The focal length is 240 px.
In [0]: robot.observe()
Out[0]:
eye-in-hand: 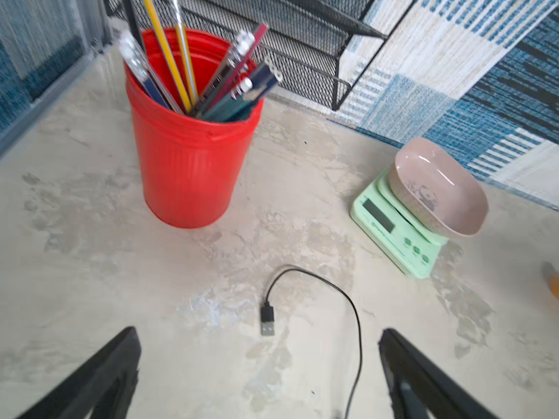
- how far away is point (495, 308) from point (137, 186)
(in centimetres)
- 51.2 centimeters
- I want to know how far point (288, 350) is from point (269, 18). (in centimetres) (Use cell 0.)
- 44.0 centimeters
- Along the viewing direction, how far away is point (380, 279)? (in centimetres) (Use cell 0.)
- 33.0 centimeters
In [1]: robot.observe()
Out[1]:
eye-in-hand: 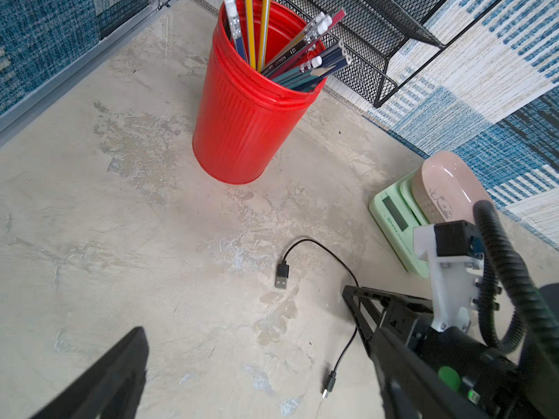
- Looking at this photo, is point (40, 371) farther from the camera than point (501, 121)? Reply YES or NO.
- NO
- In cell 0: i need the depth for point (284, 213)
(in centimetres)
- 32.5 centimeters
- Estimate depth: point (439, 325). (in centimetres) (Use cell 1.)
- 21.1 centimeters
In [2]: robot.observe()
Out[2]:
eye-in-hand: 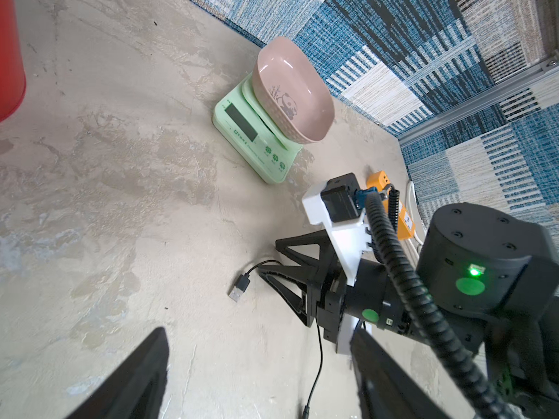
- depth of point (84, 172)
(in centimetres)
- 19.9 centimeters
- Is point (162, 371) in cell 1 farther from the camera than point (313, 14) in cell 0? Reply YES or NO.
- NO
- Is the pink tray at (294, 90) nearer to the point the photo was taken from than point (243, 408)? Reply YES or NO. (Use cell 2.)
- NO
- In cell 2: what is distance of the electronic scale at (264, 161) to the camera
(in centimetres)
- 32.9 centimeters
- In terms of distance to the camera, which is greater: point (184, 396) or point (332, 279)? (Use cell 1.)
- point (332, 279)
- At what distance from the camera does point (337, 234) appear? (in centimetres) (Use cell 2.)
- 21.2 centimeters
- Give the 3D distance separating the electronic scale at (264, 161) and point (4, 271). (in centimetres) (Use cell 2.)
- 26.2 centimeters
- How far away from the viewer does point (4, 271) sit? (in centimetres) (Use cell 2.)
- 15.3 centimeters
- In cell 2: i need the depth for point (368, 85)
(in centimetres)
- 62.0 centimeters
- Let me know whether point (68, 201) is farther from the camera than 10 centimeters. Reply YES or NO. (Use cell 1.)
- YES
